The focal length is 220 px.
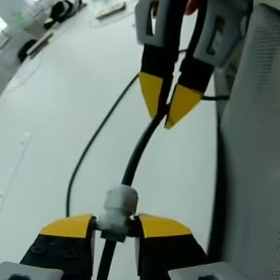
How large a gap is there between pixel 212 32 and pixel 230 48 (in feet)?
0.05

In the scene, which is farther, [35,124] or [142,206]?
[35,124]

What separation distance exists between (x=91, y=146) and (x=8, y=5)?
2.77 metres

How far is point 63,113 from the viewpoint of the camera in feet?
2.02

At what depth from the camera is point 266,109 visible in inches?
8.04

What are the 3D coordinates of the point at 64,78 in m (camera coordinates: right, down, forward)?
(-0.278, -0.226, 0.741)

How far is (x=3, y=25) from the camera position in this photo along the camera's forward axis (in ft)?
7.52

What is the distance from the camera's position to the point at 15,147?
651 millimetres

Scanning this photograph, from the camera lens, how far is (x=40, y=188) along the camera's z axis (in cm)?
48.8

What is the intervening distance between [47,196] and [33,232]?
0.10 metres

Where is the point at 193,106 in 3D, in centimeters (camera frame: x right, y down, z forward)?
(4.0, -2.4, 15.5)

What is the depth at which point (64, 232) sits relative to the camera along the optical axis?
0.09 meters

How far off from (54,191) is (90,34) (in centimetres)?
73.7

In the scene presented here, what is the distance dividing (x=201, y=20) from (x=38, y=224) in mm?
491

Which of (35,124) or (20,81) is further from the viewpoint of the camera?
(20,81)

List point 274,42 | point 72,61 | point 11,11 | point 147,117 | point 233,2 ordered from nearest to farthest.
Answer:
point 233,2 → point 274,42 → point 147,117 → point 72,61 → point 11,11

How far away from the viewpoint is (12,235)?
17.35 inches

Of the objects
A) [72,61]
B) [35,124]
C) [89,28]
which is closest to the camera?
[35,124]

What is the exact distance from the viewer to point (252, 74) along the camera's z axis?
21.5cm

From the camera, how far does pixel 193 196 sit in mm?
323

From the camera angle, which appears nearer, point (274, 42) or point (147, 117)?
point (274, 42)

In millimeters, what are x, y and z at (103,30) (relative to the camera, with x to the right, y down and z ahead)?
(-151, -474, 833)

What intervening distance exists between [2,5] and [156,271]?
10.367ft
